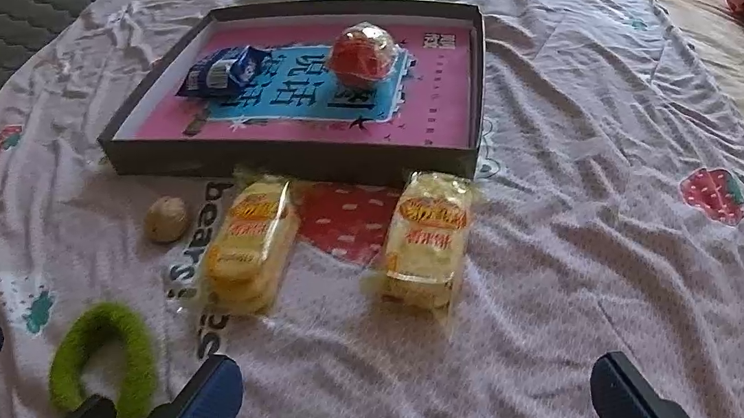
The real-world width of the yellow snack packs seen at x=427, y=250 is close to 1.6 inches.
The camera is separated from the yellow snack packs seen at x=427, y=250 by 8.2 inches.
